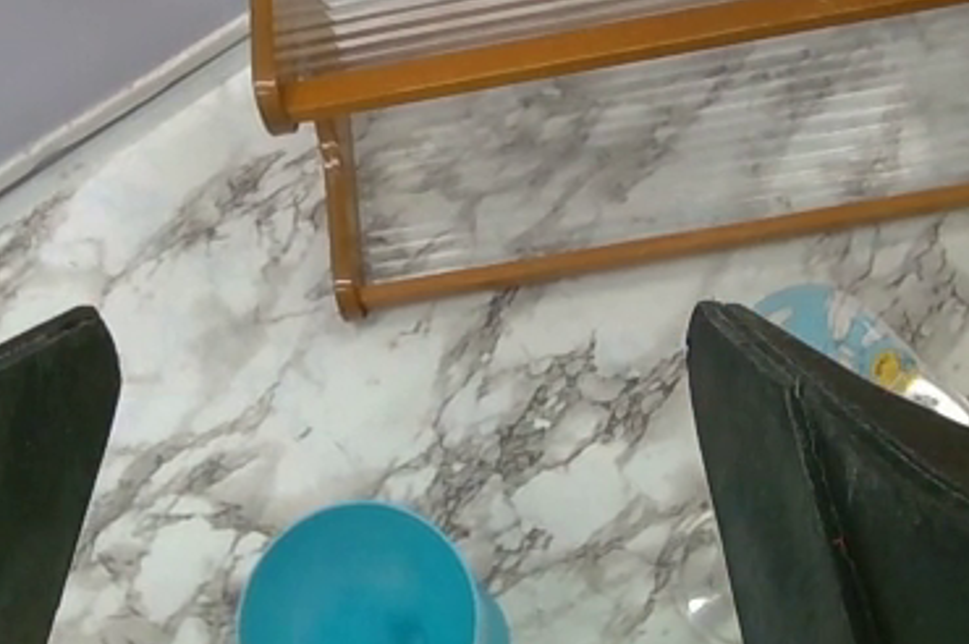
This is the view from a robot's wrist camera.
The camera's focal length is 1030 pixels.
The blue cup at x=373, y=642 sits 30.0 cm from the gripper's fingertips.
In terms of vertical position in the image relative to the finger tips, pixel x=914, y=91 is further up.
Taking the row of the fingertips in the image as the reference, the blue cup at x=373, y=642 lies below it.
